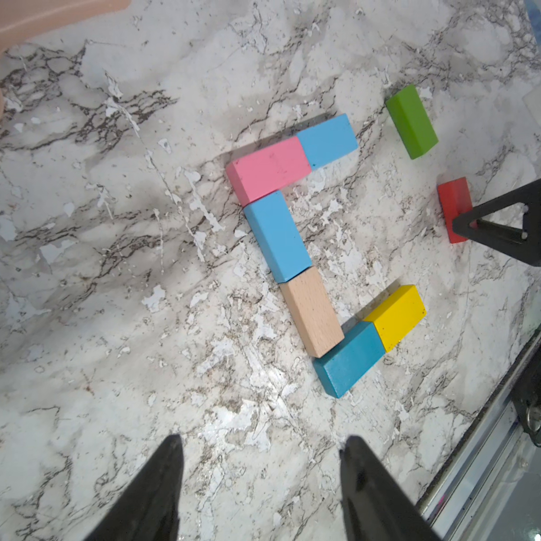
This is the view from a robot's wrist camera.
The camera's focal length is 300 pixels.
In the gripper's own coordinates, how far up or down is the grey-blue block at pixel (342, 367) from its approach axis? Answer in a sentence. The TCP, moving up or down in the gripper's own frame to center on the grey-blue block at pixel (342, 367), needs to go 3.1in down.
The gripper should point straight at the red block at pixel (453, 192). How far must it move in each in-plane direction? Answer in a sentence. Relative to where the gripper currently aims, the red block at pixel (453, 192) lies 7.7in right and 0.8in up.
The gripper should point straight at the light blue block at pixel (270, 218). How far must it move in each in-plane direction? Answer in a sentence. Relative to where the gripper currently aims, the light blue block at pixel (270, 218) lies 0.3in right and 0.9in up.
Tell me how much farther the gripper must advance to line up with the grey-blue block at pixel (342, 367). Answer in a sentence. Moving straight along its axis, the tool tip reaches the level of the grey-blue block at pixel (342, 367) after 4.7in.
